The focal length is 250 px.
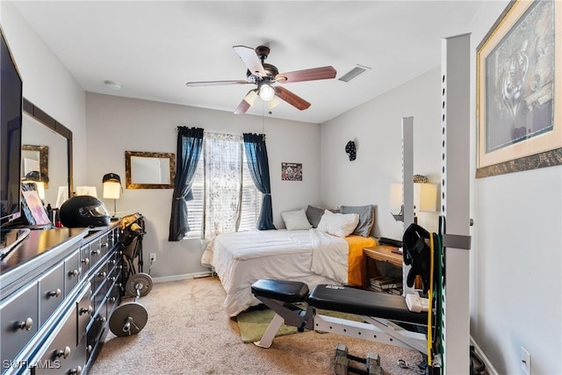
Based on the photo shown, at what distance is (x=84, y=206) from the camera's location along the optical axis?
1.88 meters

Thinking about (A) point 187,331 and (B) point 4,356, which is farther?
(A) point 187,331

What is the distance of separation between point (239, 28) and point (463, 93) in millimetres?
1732

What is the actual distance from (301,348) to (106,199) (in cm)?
315

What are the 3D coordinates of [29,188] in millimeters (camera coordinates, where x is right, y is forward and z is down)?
(-1882, 1851, 7)

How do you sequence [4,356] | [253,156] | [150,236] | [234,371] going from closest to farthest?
1. [4,356]
2. [234,371]
3. [150,236]
4. [253,156]

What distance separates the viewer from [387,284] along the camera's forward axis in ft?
9.79

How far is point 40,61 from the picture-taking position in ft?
6.98

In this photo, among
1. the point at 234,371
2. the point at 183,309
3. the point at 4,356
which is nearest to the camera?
the point at 4,356

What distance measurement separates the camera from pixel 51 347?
3.40 ft

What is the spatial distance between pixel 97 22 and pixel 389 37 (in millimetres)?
2401

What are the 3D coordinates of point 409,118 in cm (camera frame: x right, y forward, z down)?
(105, 201, -56)

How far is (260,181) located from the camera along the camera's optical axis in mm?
4309

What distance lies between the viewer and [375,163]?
3574mm

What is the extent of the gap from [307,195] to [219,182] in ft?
5.65

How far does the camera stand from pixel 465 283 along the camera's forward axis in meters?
1.02

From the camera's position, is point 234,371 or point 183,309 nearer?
point 234,371

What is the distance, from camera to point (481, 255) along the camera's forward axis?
1.83 metres

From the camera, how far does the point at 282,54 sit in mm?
2422

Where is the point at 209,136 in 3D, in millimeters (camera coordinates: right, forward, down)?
(-1157, 4000, -823)

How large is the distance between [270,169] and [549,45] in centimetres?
364

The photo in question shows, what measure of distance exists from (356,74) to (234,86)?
4.94ft

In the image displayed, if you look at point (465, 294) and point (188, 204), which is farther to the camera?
point (188, 204)
